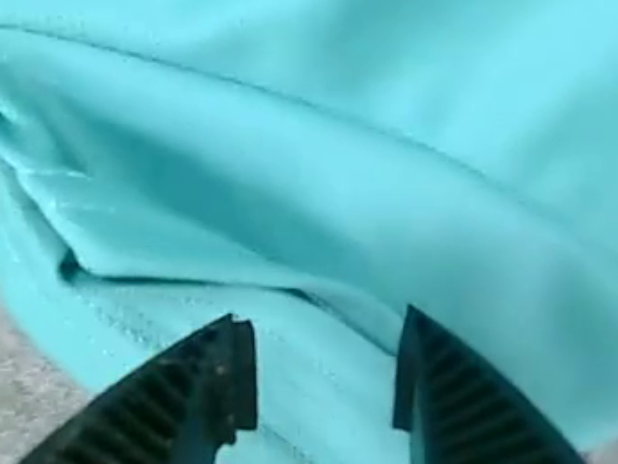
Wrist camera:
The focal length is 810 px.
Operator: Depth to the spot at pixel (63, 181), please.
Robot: about 136 millimetres
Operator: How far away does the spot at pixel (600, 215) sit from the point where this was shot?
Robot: about 139 millimetres
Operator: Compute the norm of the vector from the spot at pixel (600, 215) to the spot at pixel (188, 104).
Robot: about 72 millimetres
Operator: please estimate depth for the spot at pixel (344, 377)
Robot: about 154 millimetres
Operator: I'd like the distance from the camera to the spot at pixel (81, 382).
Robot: about 160 millimetres
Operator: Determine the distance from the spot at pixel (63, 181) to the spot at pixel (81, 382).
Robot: about 45 millimetres
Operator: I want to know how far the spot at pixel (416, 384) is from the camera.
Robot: about 116 millimetres
